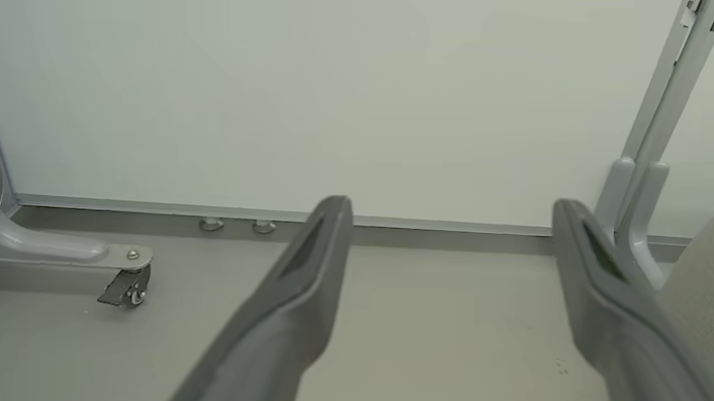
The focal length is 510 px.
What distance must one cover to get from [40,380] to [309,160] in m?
0.435

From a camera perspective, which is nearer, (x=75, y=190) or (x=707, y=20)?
(x=707, y=20)

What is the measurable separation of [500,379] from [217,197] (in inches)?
20.01

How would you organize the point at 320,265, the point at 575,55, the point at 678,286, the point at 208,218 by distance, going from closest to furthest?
the point at 320,265 < the point at 678,286 < the point at 575,55 < the point at 208,218

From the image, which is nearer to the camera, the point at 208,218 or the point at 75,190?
the point at 75,190

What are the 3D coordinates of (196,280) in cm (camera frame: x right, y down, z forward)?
(-23.8, 12.1, 81.7)

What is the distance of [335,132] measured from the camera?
30.31 inches

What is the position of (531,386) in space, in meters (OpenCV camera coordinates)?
(0.246, 0.261, 0.687)

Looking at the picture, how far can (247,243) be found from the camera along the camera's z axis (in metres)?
0.900

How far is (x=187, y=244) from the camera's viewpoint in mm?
884

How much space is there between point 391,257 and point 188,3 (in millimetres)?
499

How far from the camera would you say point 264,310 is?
8.2cm

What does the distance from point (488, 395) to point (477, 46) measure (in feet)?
1.587

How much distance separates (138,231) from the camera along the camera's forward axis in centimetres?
90.1

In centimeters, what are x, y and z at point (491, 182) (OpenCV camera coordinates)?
(22.6, -3.0, 82.2)

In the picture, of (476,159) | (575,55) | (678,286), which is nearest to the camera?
(678,286)

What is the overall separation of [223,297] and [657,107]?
0.741 metres

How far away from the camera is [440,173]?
0.810 meters

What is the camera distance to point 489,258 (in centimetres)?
91.2

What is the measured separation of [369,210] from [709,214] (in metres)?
0.639

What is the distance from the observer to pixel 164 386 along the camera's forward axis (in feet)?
2.183

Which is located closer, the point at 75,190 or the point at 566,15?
the point at 566,15

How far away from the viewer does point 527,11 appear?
667 mm
